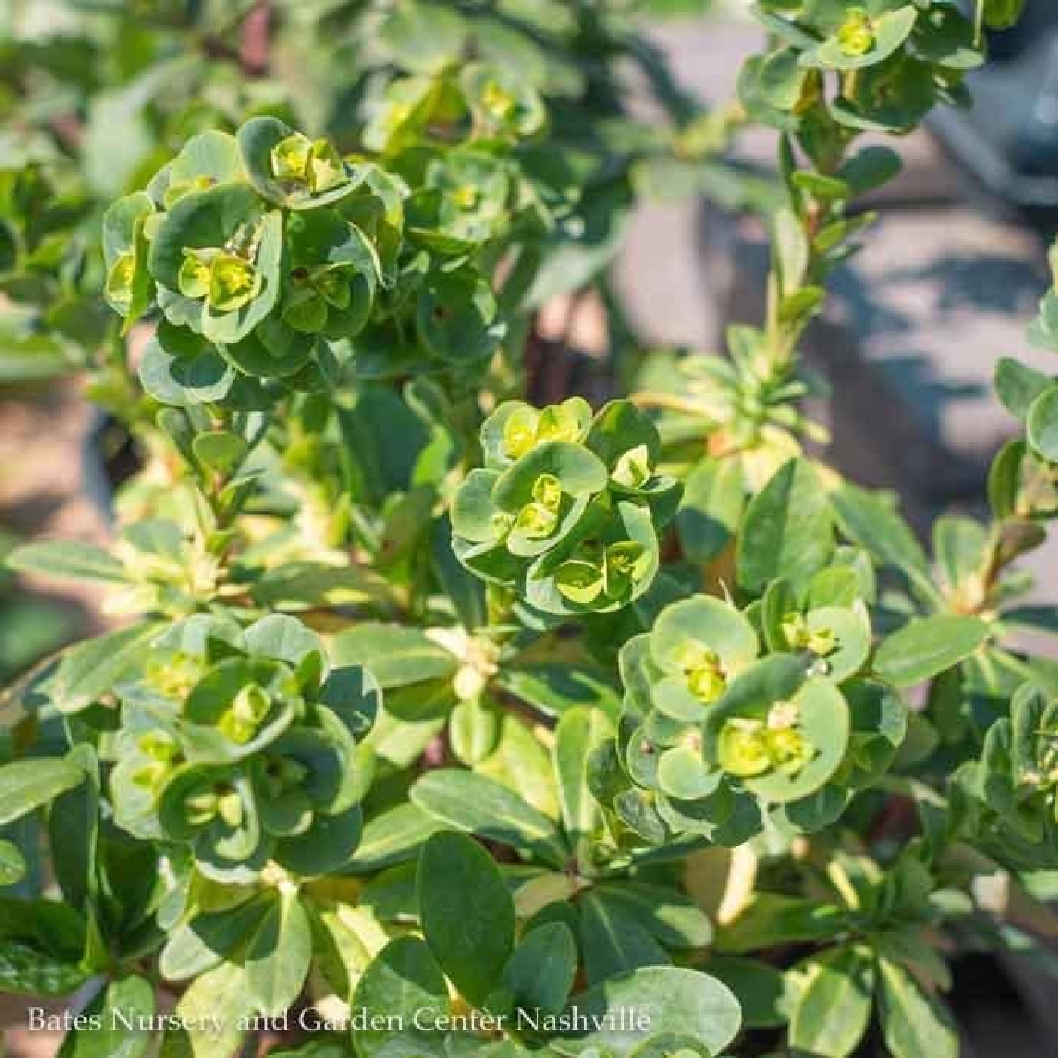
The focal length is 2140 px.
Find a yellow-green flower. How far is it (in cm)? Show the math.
Position in the image: (307, 163)
Endpoints: (272, 152), (344, 174)
Size in the image = sqrt((344 - 272)**2 + (174 - 152)**2) = 75 px
Physical size ~ 1.8 cm
Distance from the camera = focal length * physical size / size in the image = 2140 * 1.8 / 75 = 51.4 cm
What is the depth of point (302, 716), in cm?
49.9
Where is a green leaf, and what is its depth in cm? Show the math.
Position in the image: (465, 913)
Endpoints: (446, 831), (483, 1002)
Size in the image = sqrt((483 - 446)**2 + (1002 - 831)**2) = 175 px
Physical size ~ 4.4 cm
Distance from the camera = focal length * physical size / size in the image = 2140 * 4.4 / 175 = 53.8 cm
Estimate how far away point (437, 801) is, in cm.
57.9
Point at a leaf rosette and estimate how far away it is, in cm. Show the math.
Position in the image: (246, 747)
Endpoints: (151, 661), (353, 848)
Size in the image = sqrt((353 - 151)**2 + (848 - 661)**2) = 275 px
Physical size ~ 6.5 cm
Distance from the camera = focal length * physical size / size in the image = 2140 * 6.5 / 275 = 50.6 cm
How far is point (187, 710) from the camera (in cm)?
48.9
